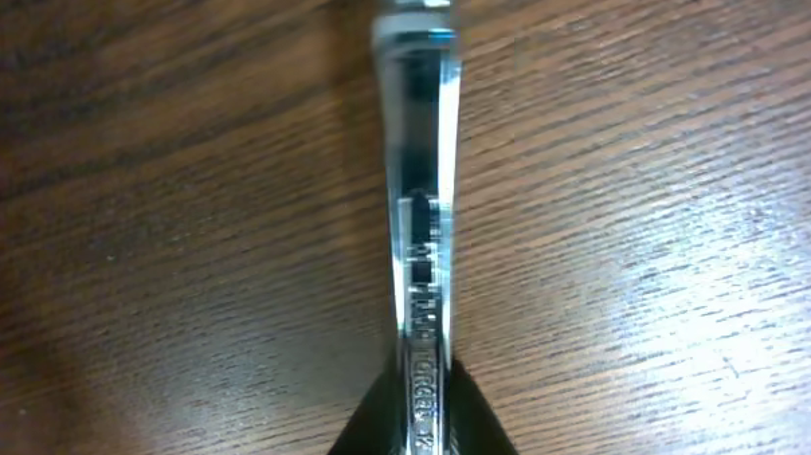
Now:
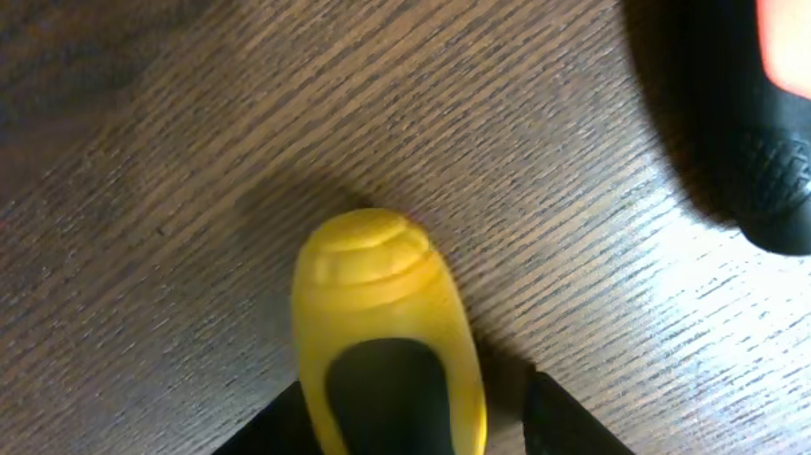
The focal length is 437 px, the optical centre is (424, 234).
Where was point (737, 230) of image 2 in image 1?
out of view
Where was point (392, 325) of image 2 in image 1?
out of view
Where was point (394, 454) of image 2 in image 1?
out of view
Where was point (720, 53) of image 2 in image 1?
out of view
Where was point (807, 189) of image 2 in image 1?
out of view
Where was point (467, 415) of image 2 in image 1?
out of view
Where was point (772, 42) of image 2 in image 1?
out of view
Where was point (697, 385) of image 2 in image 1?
out of view
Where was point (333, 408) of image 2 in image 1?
moved
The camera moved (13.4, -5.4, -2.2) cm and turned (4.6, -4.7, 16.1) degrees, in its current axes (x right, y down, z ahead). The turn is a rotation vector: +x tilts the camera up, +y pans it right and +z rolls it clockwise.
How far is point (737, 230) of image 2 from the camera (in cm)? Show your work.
Same point in image 1: out of view, so can't triangulate
Estimated depth ≈ 8.7 cm
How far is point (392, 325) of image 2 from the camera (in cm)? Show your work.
Same point in image 1: out of view, so can't triangulate
Estimated depth ≈ 6.7 cm
